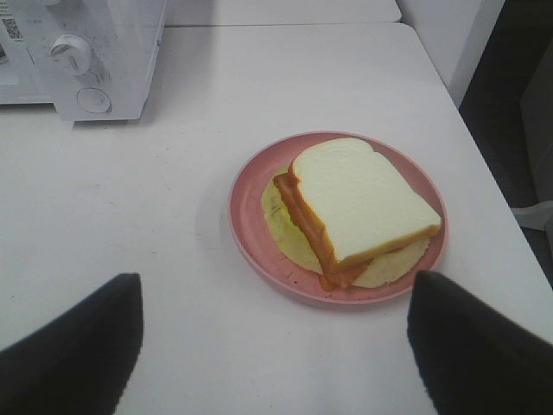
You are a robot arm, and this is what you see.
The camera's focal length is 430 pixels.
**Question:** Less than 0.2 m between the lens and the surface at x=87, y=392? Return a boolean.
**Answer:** True

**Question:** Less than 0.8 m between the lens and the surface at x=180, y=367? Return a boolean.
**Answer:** True

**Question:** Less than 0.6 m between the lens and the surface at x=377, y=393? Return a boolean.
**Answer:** True

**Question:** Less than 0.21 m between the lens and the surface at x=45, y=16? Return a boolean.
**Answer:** False

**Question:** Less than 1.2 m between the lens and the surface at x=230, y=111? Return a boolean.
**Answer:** True

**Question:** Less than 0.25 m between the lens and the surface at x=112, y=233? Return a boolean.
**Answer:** False

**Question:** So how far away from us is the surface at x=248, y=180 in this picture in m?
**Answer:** 0.447 m

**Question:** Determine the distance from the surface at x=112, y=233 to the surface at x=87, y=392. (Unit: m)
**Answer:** 0.365 m

